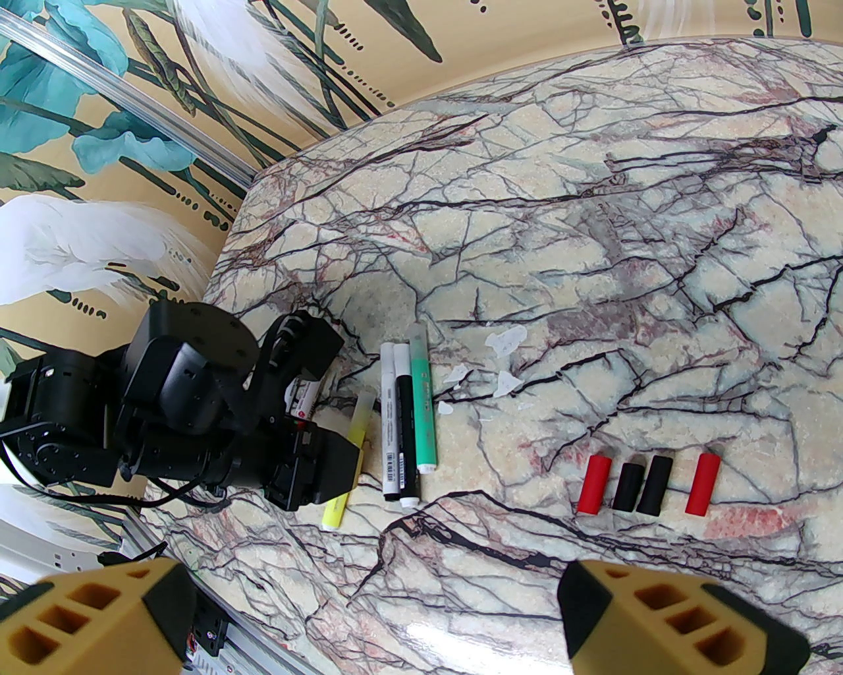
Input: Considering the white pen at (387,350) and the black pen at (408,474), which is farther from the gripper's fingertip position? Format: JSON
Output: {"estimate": "white pen"}
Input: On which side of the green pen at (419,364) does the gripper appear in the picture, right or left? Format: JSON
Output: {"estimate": "left"}
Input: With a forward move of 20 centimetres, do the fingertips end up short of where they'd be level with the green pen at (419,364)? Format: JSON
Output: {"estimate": true}
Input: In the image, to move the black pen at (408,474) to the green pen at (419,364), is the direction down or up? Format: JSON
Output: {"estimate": "up"}
